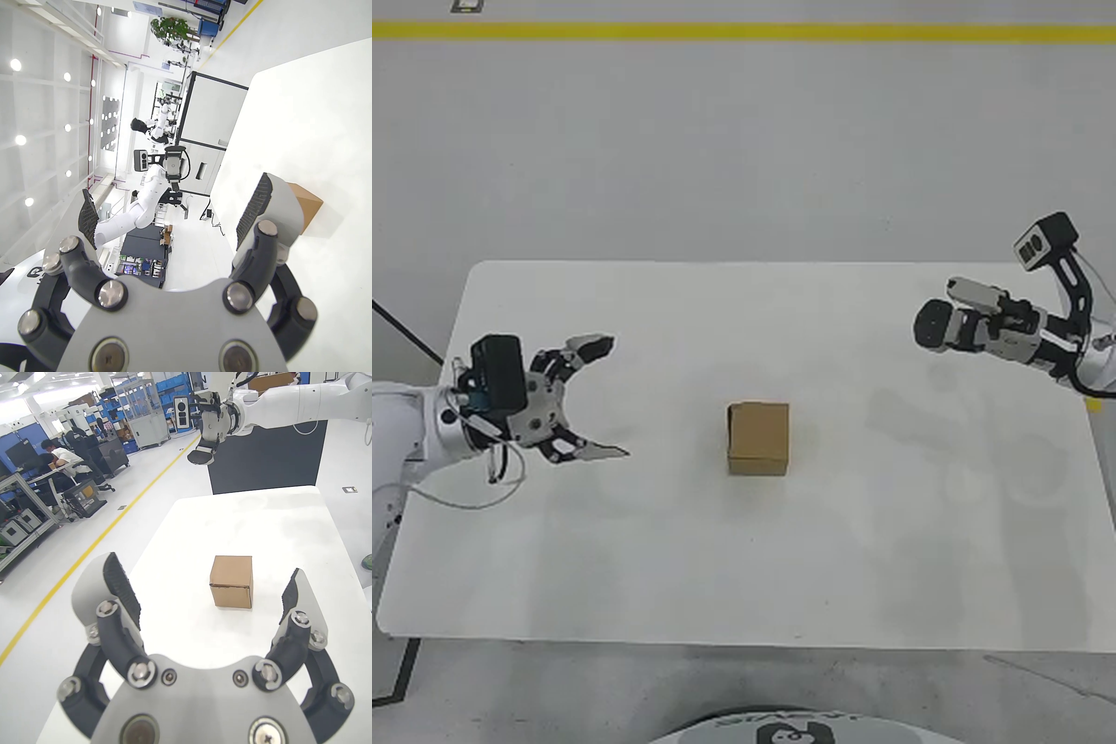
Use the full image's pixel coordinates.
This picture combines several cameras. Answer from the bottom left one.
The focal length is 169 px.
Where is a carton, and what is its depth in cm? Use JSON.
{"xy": [232, 585], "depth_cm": 32.2}
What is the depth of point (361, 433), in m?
2.68
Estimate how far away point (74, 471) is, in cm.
263.7
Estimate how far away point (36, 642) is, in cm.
123.0
